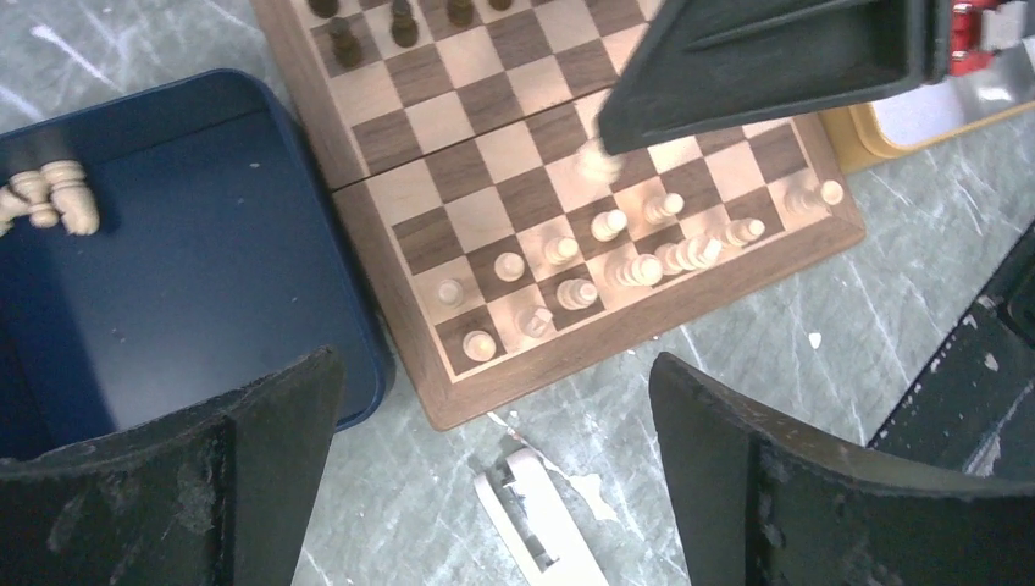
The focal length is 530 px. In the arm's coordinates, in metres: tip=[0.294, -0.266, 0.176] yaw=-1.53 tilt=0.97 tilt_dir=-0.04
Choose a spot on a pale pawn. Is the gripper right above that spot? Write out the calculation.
Pale pawn: pixel (663, 206)
Going straight down, the gripper lands at: (474, 348)
Error right in the image ≈ 0.100 m
Error up in the image ≈ 0.077 m
Image right, in the arm's axes = (cos(yaw), sin(yaw)) = (cos(-1.53), sin(-1.53)) = (0.041, -0.999)
Image up, in the arm's axes = (-sin(yaw), cos(yaw)) = (0.999, 0.041)
Move = error right × image right + error up × image up = 0.100 × (0.041, -0.999) + 0.077 × (0.999, 0.041) = (0.081, -0.097) m
New position = tip + move = (0.294, -0.266) + (0.081, -0.097) = (0.375, -0.363) m
Length of the move = √(0.081² + (-0.097)²) = 0.126 m
Lined up (within 0.02 m)? 0.126 ≥ 0.02, so no
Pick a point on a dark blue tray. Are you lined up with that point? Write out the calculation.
Dark blue tray: pixel (160, 310)
Going straight down, the gripper lands at: (474, 348)
Error right in the image ≈ -0.175 m
Error up in the image ≈ 0.018 m
Image right, in the arm's axes = (cos(yaw), sin(yaw)) = (cos(-1.53), sin(-1.53)) = (0.041, -0.999)
Image up, in the arm's axes = (-sin(yaw), cos(yaw)) = (0.999, 0.041)
Move = error right × image right + error up × image up = -0.175 × (0.041, -0.999) + 0.018 × (0.999, 0.041) = (0.011, 0.176) m
New position = tip + move = (0.294, -0.266) + (0.011, 0.176) = (0.305, -0.090) m
Length of the move = √(0.011² + 0.176²) = 0.176 m
Lined up (within 0.02 m)? 0.176 ≥ 0.02, so no
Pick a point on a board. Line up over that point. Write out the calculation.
Board: pixel (450, 127)
Going straight down, the gripper lands at: (474, 348)
Error right in the image ≈ -0.015 m
Error up in the image ≈ 0.122 m
Image right, in the arm's axes = (cos(yaw), sin(yaw)) = (cos(-1.53), sin(-1.53)) = (0.041, -0.999)
Image up, in the arm's axes = (-sin(yaw), cos(yaw)) = (0.999, 0.041)
Move = error right × image right + error up × image up = -0.015 × (0.041, -0.999) + 0.122 × (0.999, 0.041) = (0.121, 0.020) m
New position = tip + move = (0.294, -0.266) + (0.121, 0.020) = (0.415, -0.246) m
Length of the move = √(0.121² + 0.020²) = 0.123 m
Already lined up (within 0.02 m)? 0.123 ≥ 0.02, so no
